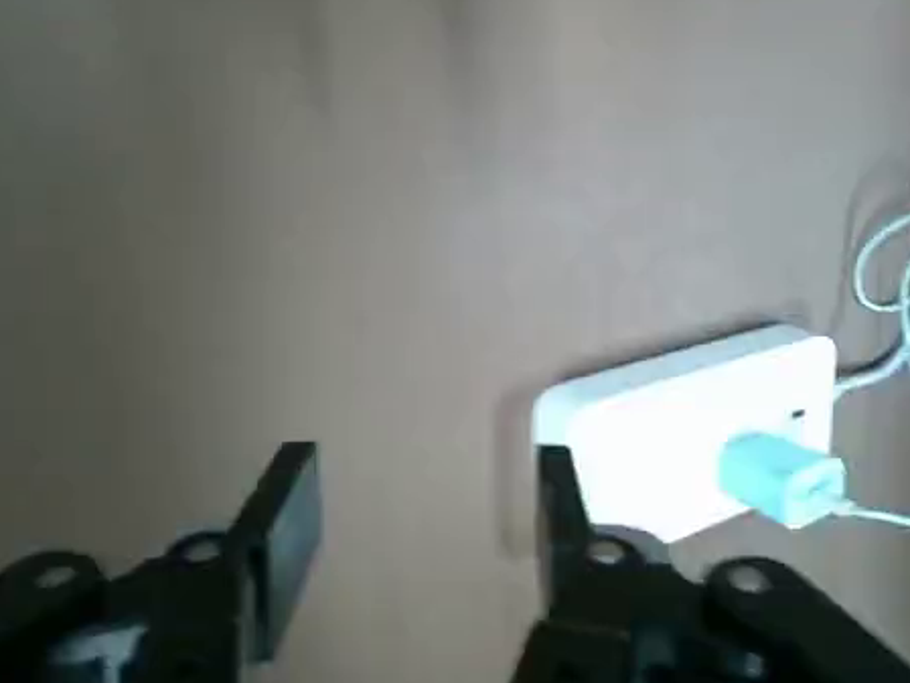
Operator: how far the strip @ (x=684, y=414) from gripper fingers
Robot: Approximately 24.9 cm.
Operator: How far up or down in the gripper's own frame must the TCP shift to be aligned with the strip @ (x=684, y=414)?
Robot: Down by 6.7 cm.
